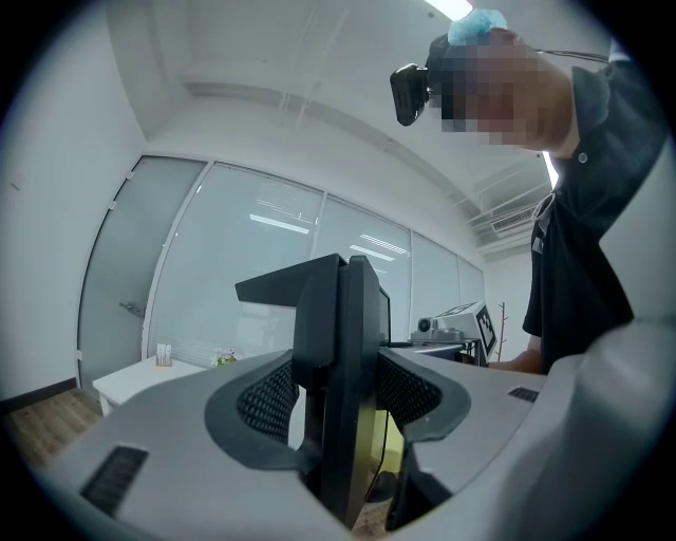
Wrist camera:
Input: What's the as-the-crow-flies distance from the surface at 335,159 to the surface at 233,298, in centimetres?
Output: 160.4
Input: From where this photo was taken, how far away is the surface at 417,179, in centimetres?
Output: 196.5
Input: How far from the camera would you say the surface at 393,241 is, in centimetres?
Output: 155.9
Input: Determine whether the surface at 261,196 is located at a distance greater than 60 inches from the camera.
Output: no
